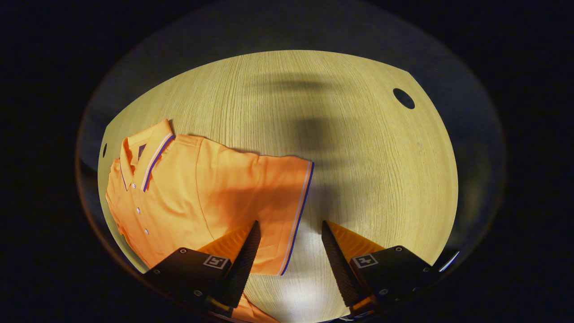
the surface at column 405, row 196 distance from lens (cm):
14.5
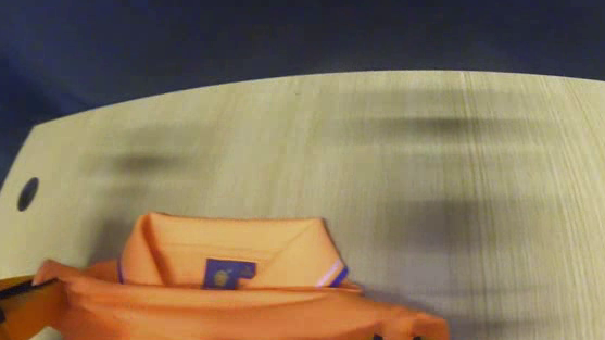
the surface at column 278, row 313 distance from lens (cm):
18.6
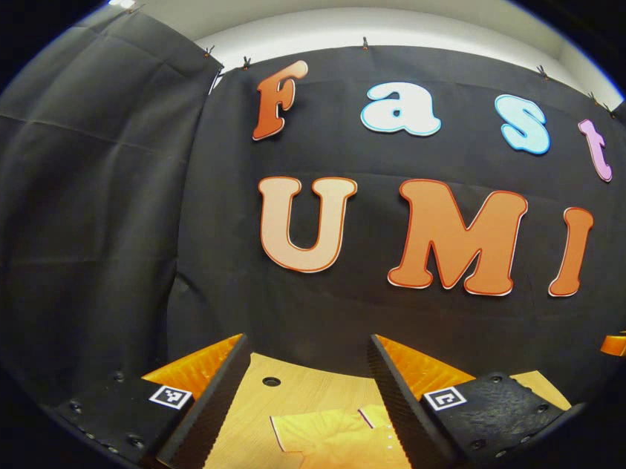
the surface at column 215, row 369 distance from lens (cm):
9.6
